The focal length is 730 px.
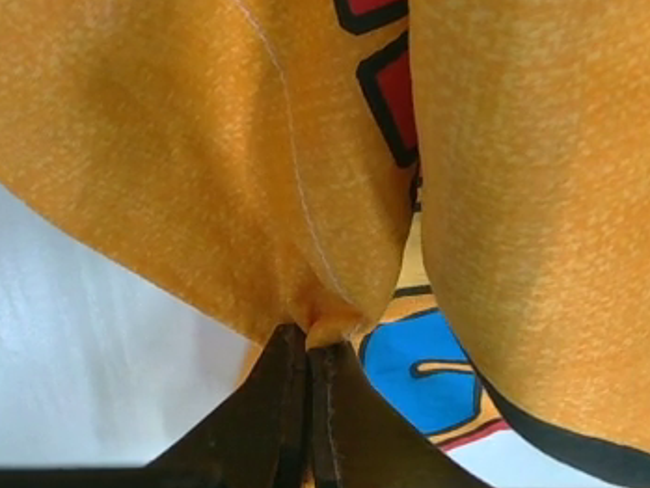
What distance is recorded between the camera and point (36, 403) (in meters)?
0.17

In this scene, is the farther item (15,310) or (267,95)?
(15,310)

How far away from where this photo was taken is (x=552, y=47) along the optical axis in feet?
0.27

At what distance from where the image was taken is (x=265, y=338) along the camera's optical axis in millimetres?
142

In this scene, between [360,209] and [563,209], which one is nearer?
[563,209]

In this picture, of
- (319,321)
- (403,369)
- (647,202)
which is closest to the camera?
(647,202)

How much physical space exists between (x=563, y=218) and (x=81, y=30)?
0.07 metres

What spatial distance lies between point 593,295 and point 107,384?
112mm

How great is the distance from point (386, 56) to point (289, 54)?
15 mm

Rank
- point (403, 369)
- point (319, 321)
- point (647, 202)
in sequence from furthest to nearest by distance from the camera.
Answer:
point (403, 369) → point (319, 321) → point (647, 202)

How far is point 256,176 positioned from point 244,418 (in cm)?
4.4

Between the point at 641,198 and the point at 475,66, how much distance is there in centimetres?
3.4

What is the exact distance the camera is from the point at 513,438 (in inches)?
8.82

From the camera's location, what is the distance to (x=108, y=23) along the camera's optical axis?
0.10 m

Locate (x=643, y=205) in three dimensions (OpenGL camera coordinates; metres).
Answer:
(0.045, 0.005, -0.104)

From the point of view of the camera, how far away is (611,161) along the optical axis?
96 millimetres

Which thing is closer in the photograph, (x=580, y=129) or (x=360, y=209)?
(x=580, y=129)

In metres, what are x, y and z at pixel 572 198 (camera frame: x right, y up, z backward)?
(0.033, 0.006, -0.098)

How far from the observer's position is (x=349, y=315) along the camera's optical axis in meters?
0.14

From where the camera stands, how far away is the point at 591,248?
105 millimetres

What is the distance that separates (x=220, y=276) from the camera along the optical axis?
0.13 m

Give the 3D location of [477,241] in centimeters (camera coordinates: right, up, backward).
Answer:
(2.2, 0.0, -10.6)

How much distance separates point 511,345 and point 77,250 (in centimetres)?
8.0
